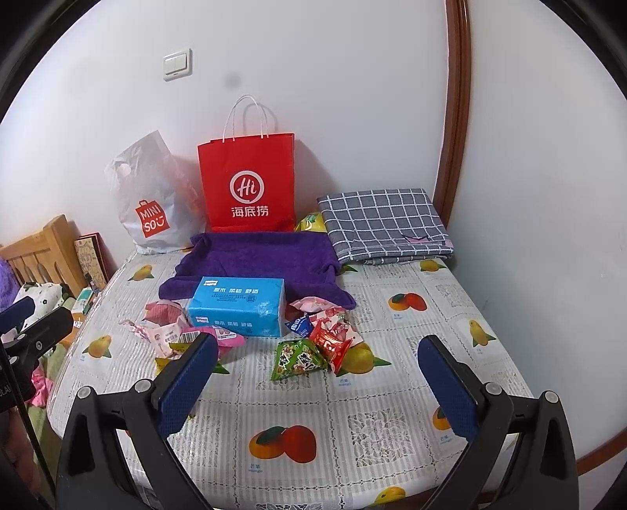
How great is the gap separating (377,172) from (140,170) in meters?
0.64

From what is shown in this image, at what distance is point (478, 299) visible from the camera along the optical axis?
1.947 feet

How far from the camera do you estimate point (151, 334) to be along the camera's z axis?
1.033 feet

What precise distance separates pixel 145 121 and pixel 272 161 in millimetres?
430

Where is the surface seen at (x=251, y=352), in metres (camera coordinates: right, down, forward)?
(-0.105, 0.134, 0.354)

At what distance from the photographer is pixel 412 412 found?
0.885 feet

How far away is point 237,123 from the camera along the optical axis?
0.53 meters

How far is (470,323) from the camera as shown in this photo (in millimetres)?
393

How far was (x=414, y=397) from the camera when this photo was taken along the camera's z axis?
0.29 m

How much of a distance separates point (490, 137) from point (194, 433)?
0.86 m

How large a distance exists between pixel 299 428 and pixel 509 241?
60.1cm

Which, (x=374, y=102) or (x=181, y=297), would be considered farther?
(x=374, y=102)

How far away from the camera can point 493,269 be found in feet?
1.73

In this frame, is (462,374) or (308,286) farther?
(308,286)

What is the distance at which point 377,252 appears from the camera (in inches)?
21.35

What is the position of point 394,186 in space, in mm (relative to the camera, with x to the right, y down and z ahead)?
(230, -246, 685)

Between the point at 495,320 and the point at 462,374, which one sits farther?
the point at 495,320

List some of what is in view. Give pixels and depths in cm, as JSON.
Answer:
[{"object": "folded checked cloth", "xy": [384, 224], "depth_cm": 63.0}, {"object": "red snack pack", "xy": [329, 343], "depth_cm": 33.2}, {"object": "green snack pack", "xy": [297, 359], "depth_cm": 31.1}]
